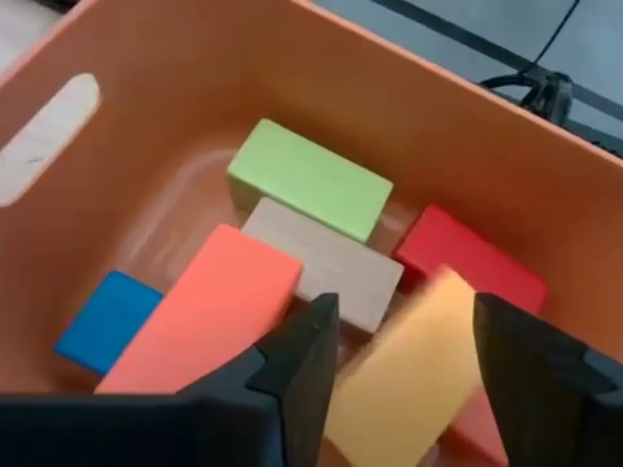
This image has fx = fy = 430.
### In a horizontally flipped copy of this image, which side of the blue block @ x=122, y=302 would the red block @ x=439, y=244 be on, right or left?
Left

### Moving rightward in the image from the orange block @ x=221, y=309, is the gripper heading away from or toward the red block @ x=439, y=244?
Toward

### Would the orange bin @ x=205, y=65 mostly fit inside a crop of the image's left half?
Yes

